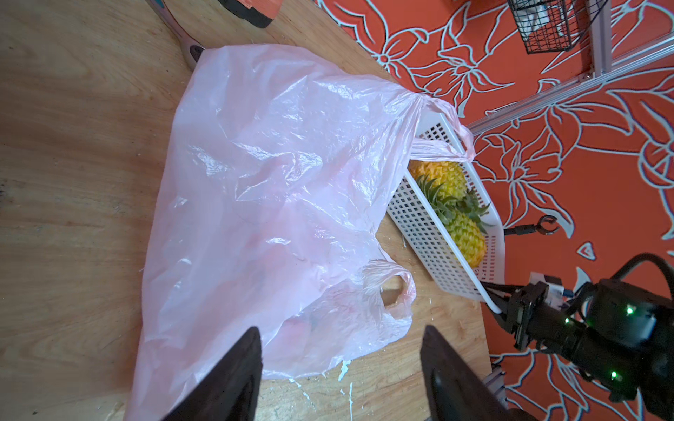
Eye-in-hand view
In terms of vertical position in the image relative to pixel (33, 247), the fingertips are further down.
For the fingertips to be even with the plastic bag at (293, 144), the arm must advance 7.9 in.
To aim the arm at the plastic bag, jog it 2.1 in to the left and 1.0 in up.
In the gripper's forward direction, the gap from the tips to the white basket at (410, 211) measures 11.3 in.
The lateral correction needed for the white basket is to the right.
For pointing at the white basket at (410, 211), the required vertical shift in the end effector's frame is down.
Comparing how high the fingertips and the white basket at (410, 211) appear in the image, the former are lower.
